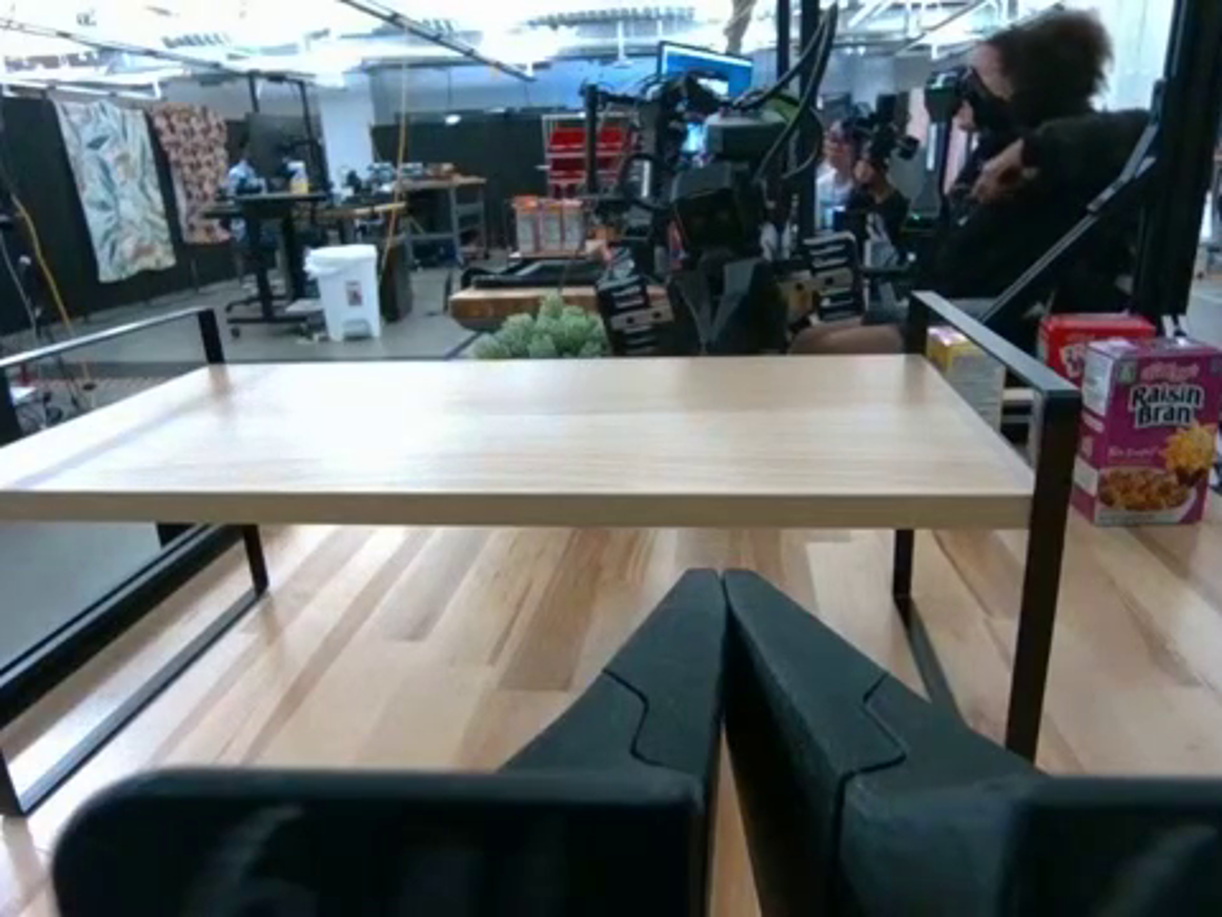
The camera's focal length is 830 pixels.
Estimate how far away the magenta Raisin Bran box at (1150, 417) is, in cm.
57.3
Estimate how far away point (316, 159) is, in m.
3.62
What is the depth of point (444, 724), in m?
0.40
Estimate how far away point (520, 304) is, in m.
1.76
